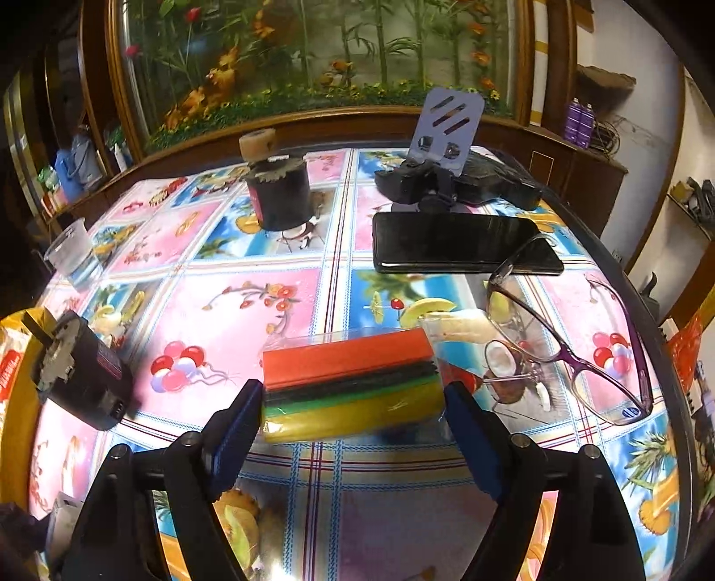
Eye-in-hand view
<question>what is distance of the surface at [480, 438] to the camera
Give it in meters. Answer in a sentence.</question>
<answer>Measured from the camera, the surface at [480, 438] is 0.073 m away.</answer>
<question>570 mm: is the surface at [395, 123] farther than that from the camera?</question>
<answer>Yes</answer>
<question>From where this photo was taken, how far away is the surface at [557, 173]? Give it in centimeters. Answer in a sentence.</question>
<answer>From where the picture was taken, the surface at [557, 173] is about 83.3 cm away.</answer>
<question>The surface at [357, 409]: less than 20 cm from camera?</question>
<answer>Yes</answer>
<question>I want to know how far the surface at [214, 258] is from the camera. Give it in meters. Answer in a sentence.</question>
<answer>The distance between the lens and the surface at [214, 258] is 0.224 m.</answer>
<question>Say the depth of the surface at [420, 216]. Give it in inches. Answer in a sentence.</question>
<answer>The surface at [420, 216] lies at roughly 9.0 in from the camera.</answer>
